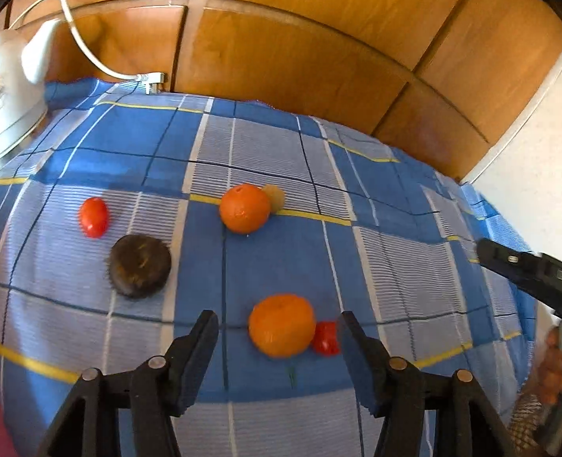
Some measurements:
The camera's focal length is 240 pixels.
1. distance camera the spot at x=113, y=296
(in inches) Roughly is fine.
The camera is 5in from the spot at x=113, y=296.
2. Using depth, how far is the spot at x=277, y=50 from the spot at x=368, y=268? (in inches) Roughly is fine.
~13in
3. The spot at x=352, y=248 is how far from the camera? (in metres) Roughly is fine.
0.23m from the camera.
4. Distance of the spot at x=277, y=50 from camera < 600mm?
yes
